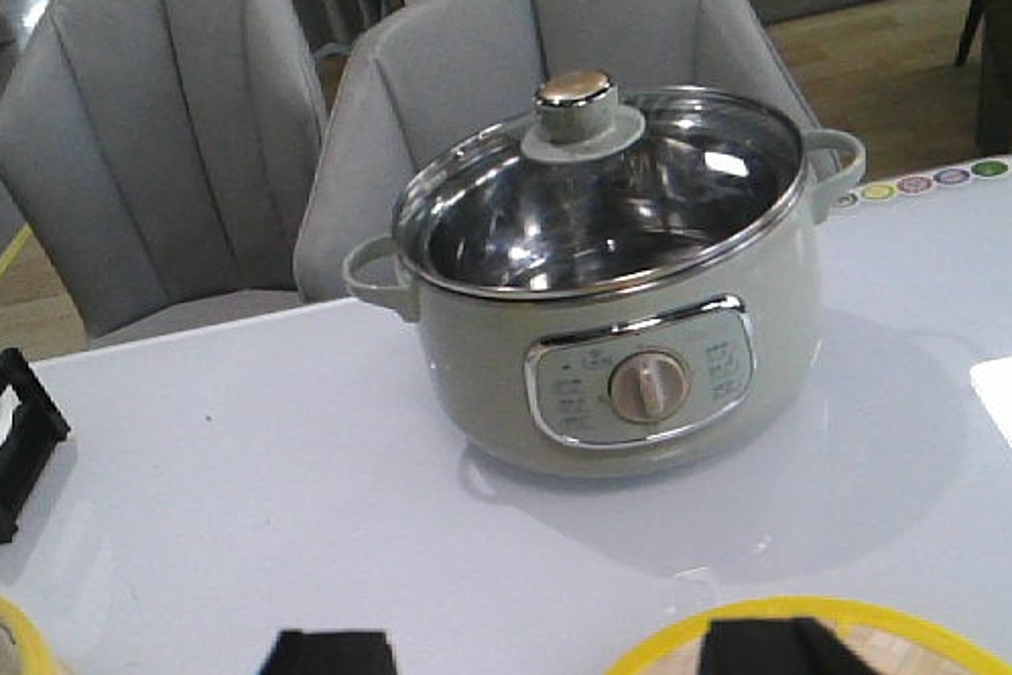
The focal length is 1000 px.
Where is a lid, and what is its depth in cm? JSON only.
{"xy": [641, 163], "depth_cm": 54.5}
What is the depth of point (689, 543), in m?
0.54
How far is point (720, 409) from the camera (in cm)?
53.4
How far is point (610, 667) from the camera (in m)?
0.47
